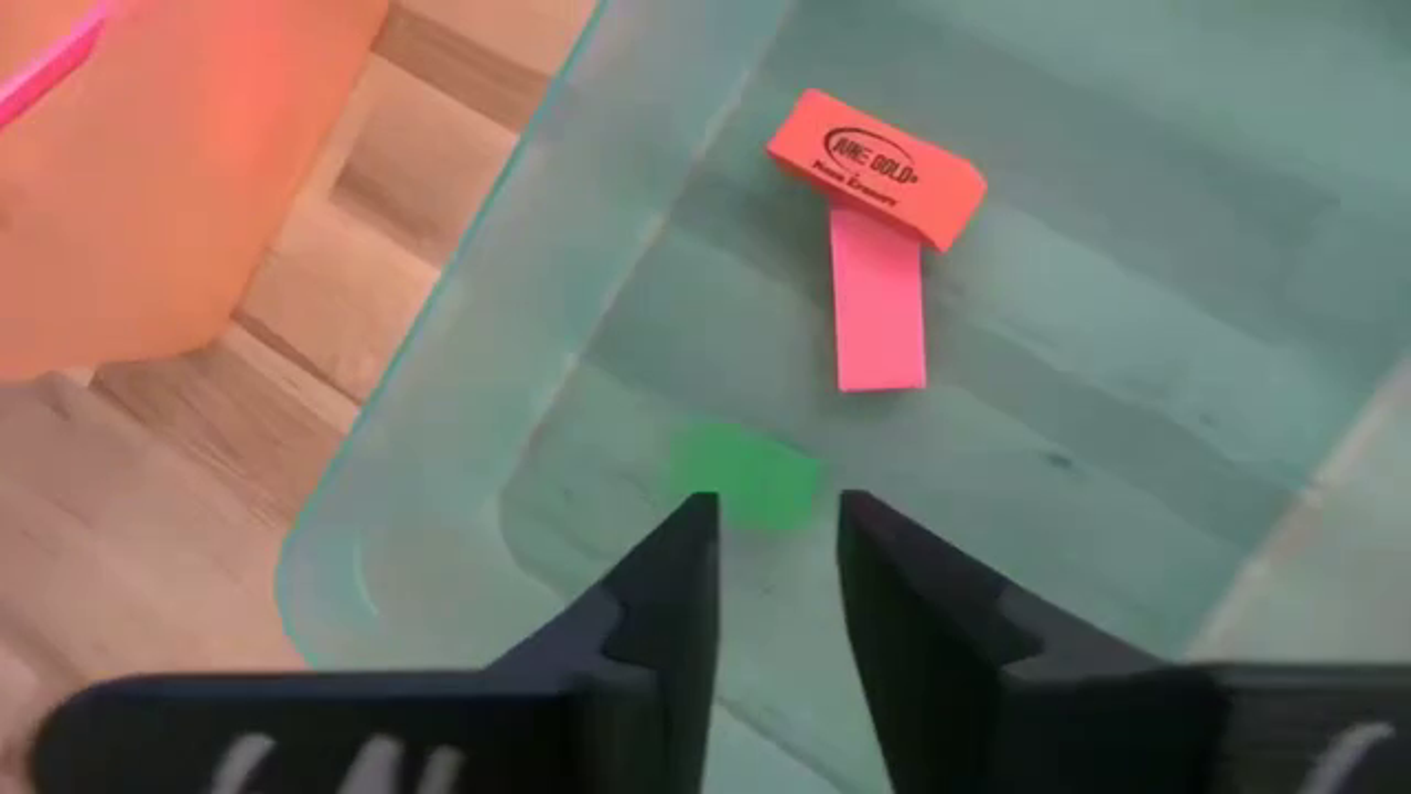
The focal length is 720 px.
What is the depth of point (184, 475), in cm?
21.8
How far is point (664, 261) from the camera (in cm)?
19.1
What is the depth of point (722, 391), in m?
0.190
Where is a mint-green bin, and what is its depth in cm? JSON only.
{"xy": [1235, 331], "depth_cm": 16.9}
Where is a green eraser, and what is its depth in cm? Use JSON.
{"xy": [750, 473], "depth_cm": 18.9}
